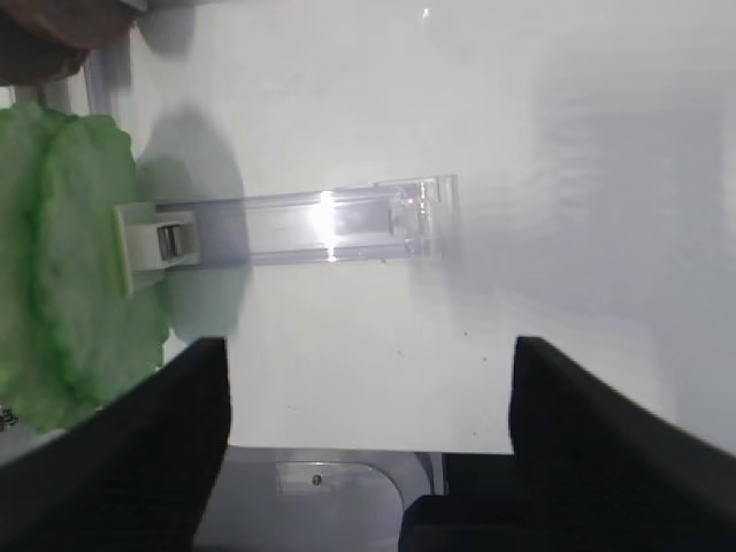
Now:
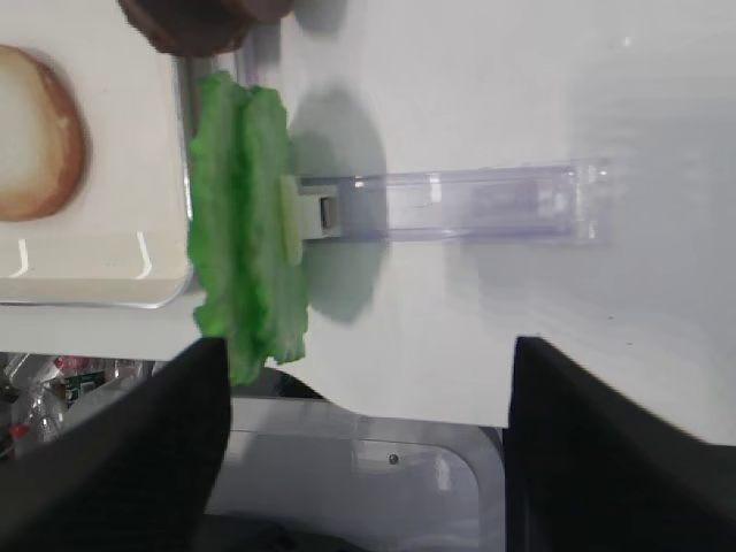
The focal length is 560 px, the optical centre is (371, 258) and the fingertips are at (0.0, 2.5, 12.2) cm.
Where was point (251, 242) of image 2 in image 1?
[42, 283]
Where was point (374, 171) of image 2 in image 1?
[230, 195]
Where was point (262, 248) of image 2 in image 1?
[61, 289]
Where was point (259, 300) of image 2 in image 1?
[57, 344]
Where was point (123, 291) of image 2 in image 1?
out of view
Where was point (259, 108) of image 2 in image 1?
[72, 139]
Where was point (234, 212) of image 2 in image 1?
[24, 251]
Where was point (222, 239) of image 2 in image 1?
[9, 282]
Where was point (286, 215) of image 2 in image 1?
[119, 247]
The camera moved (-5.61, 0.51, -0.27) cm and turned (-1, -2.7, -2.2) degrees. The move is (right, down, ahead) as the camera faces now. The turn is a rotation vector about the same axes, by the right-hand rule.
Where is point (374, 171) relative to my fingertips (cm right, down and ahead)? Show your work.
Match in image 1: (230, 195)
Lens distortion: small
With the camera's turn undone = (230, 195) rotated by (1, 2.7, 2.2) degrees = (260, 181)
Shift in x = 260 - 374 = -114 px
Pixels from centre = 260 - 371 = -111 px
Depth = (focal length × move right - pixels from centre × move ahead) / shift = (560 × (-5.61) - (-111) × (-0.27)) / (-114) = (-3141.6 - 29.97) / (-114) = -3171.57 / (-114) = 27.8 cm
Right of the camera = (x - centre x) × depth / focal length = (374 - 371) × 27.8 / 560 = 0.1 cm
Down from the camera = (y - centre y) × depth / focal length = (171 - 258) × 27.8 / 560 = -4.3 cm
From the fingertips = (right, down, depth) - fingertips = (0.1, -4.3, 27.8) - (0.0, 2.5, 12.2) = (0.1, -6.8, 15.6) cm
Would the fingertips close on that exact spot? no
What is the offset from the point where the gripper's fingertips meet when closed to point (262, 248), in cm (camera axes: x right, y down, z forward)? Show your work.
Match in image 1: (61, 289)
Lens distortion: small
With the camera's turn undone = (61, 289) rotated by (1, 2.7, 2.2) degrees = (94, 267)
Shift in x = 94 - 262 = -168 px
Pixels from centre = 94 - 371 = -277 px
Depth = (focal length × move right - pixels from centre × move ahead) / shift = (560 × (-5.61) - (-277) × (-0.27)) / (-168) = (-3141.6 - 74.79) / (-168) = -3216.39 / (-168) = 19.1 cm
Right of the camera = (x - centre x) × depth / focal length = (262 - 371) × 19.1 / 560 = -3.7 cm
Down from the camera = (y - centre y) × depth / focal length = (248 - 258) × 19.1 / 560 = -0.3 cm
From the fingertips = (right, down, depth) - fingertips = (-3.7, -0.3, 19.1) - (0.0, 2.5, 12.2) = (-3.7, -2.8, 6.9) cm
Would the fingertips close on that exact spot? no
